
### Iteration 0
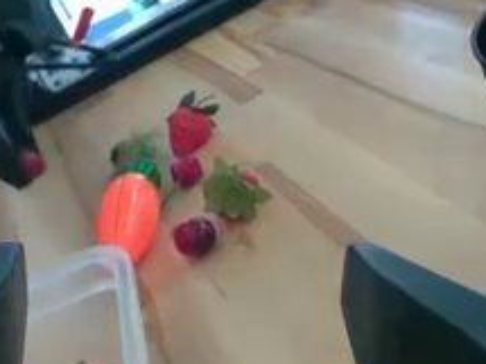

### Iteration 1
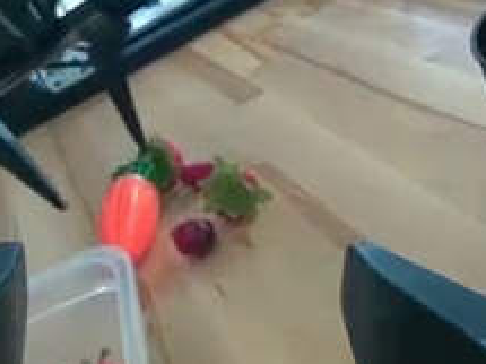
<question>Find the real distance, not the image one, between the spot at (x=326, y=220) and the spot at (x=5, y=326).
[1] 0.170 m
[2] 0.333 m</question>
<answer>2</answer>
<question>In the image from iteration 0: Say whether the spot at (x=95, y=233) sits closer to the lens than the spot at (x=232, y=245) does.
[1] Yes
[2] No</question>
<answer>2</answer>
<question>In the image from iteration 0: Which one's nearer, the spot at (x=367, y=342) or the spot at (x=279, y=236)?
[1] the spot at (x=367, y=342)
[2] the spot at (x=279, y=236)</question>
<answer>1</answer>
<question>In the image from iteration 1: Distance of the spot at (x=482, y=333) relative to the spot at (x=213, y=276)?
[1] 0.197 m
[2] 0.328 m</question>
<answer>2</answer>
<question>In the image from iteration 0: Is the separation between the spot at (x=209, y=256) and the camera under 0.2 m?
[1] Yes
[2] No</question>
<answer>2</answer>
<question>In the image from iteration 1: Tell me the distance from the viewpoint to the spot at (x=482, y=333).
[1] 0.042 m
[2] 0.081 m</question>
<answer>2</answer>
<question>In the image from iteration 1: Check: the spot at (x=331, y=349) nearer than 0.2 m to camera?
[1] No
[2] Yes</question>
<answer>1</answer>
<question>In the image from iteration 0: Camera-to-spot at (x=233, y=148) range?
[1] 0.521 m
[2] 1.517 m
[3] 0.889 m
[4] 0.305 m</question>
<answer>1</answer>
